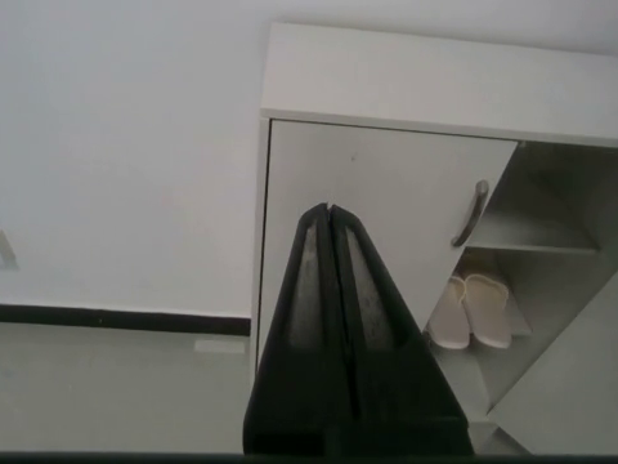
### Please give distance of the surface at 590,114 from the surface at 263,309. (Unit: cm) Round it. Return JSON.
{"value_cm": 44}

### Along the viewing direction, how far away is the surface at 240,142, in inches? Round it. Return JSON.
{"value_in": 28}

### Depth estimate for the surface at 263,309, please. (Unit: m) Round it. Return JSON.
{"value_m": 0.55}

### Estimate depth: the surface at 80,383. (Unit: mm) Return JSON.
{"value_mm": 944}

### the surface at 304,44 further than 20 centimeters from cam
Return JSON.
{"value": true}

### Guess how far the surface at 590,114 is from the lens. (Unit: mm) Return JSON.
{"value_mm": 464}

